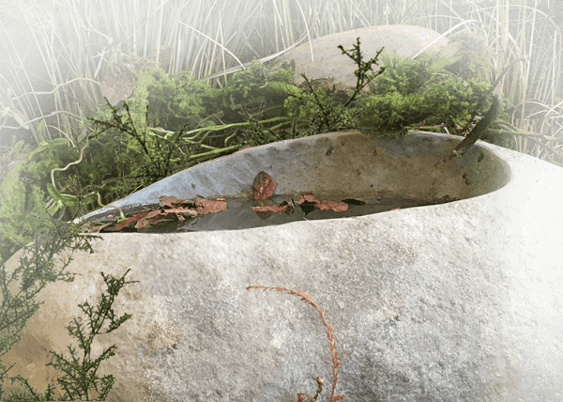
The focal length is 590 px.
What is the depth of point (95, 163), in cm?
66.6
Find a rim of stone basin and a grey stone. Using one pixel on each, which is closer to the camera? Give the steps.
Rim of stone basin: pixel (333, 172), depth: about 64.1 cm
Grey stone: pixel (369, 50), depth: about 87.7 cm
Compare the depths: 64.1 < 87.7
Closer to the camera: rim of stone basin
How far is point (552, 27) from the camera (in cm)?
103.5
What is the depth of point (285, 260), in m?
0.438
